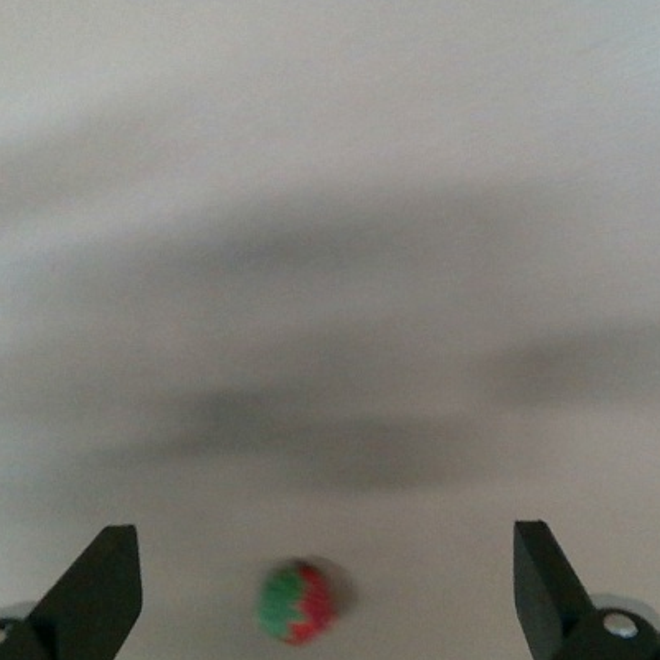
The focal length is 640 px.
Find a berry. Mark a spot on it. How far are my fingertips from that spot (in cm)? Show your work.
Where the fingertips would meet: pixel (327, 532), depth: about 16.4 cm
Berry: pixel (298, 601), depth: about 27.4 cm
Ahead = object depth - fingertip depth = 27.4 - 16.4 = 11.0 cm
Right of the fingertips: about -2.0 cm
Down from the fingertips: about 7.0 cm
Total distance = sqrt(ahead^2 + right^2 + down^2) = sqrt(11.0^2 + (-2.0)^2 + 7.0^2) = 13.2 cm
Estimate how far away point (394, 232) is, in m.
0.241
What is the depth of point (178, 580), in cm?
30.9
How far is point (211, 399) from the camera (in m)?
0.278
